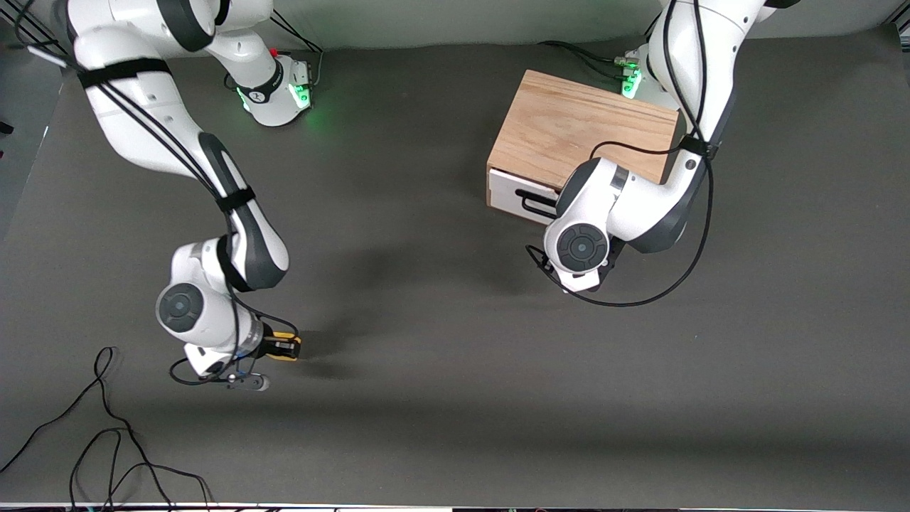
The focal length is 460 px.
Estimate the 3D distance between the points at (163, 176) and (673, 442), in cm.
138.5
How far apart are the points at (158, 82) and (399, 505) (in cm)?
85.3
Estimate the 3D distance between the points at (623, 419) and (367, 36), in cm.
119.6
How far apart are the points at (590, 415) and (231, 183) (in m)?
0.813
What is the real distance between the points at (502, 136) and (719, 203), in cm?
57.8
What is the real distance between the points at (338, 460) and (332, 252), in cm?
46.8
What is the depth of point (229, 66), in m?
1.070
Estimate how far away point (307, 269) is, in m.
1.117
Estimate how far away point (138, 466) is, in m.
0.973
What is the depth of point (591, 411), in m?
0.979
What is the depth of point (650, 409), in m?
0.971
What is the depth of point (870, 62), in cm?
127.1
